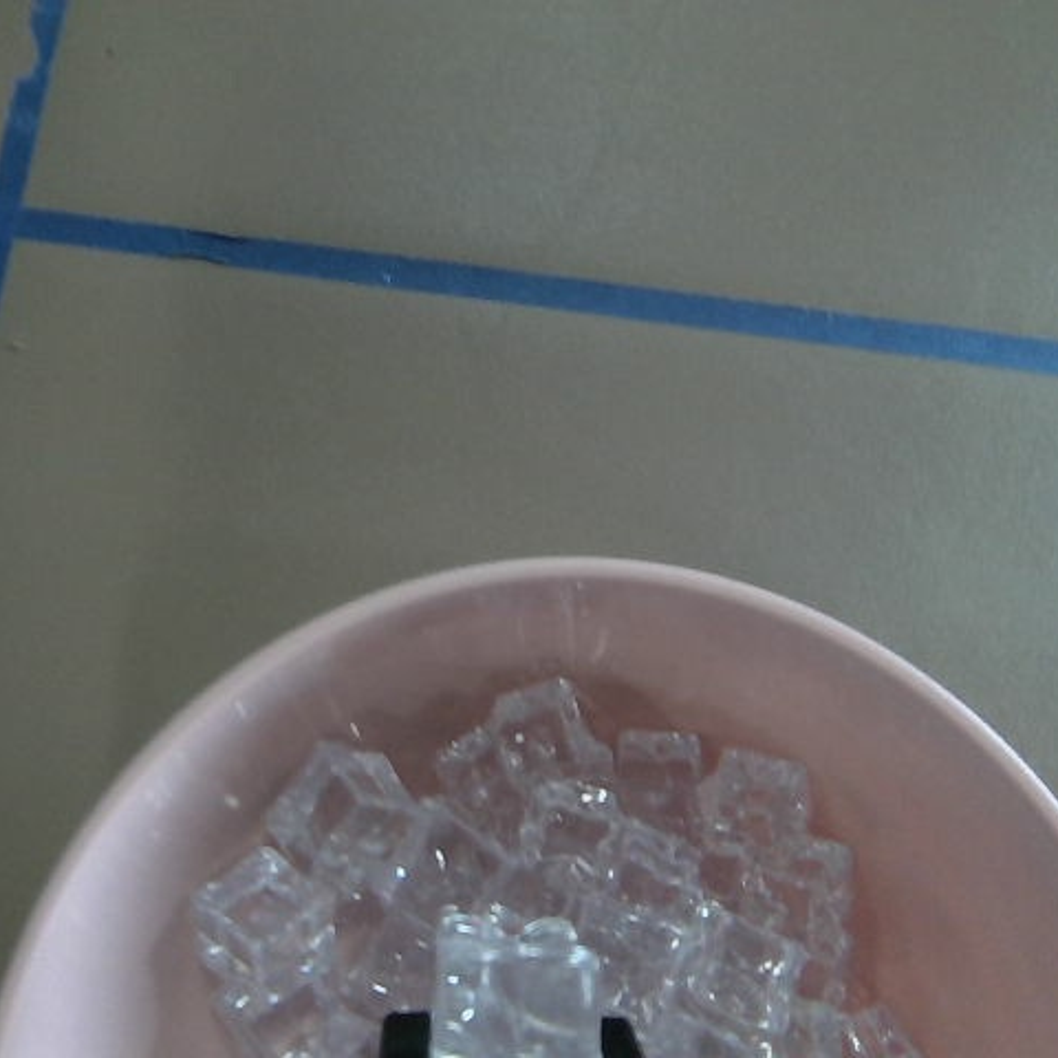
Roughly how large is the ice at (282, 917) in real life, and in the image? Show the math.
True size ~ 3.1 cm
Edges: (211, 968), (324, 888)
Size in pixels = sqrt((324 - 211)**2 + (968 - 888)**2) = 138 px
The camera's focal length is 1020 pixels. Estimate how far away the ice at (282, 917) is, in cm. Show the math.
Depth = focal length * true size / size in pixels = 1020 * 3.1 / 138 = 22.9 cm
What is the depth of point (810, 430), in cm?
28.9
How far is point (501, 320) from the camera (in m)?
0.294
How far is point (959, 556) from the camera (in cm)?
28.3
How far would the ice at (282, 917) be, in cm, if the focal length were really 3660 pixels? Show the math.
Depth = focal length * true size / size in pixels = 3660 * 3.1 / 138 = 82.2 cm
